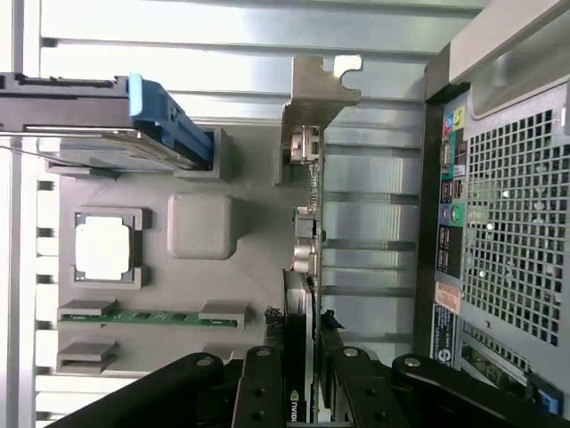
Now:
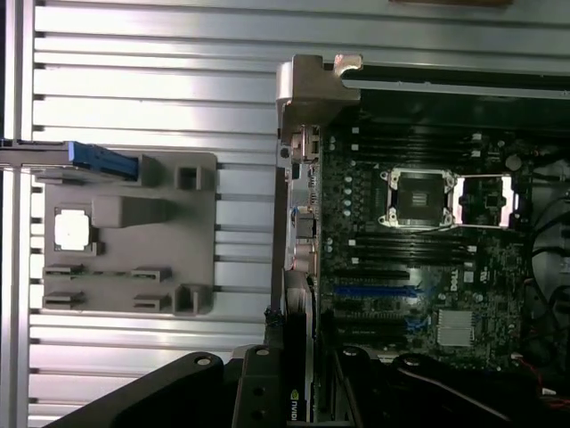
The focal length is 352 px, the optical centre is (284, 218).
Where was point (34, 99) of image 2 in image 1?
[42, 44]
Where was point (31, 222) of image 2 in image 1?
[38, 235]
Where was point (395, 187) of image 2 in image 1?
out of view
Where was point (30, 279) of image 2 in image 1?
[37, 322]
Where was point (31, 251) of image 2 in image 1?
[38, 279]
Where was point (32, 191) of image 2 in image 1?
[39, 187]
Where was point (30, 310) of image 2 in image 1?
[37, 370]
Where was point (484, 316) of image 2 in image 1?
out of view
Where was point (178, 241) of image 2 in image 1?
[266, 264]
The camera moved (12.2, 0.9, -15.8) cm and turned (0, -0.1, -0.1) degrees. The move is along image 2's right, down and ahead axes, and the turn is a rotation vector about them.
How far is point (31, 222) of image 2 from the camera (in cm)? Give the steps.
Match in image 1: (38, 235)
Lens distortion: small
With the camera's turn undone = (38, 235) rotated by (0, 0.1, 0.1) degrees = (39, 235)
Parallax in y = 235 - 222 = 13 px
Pixels from centre = 235 - 218 = 17 px
Depth = (focal length * move down - pixels from centre * move ahead) / parallax = (352 * 0.9 - 17 * (-15.8)) / 13 = (316.8 - (-268.6)) / 13 = 585.4 / 13 = 45.0 cm
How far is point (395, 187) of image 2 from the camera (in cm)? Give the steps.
Match in image 1: out of view, so can't triangulate
Estimated depth: about 43.4 cm
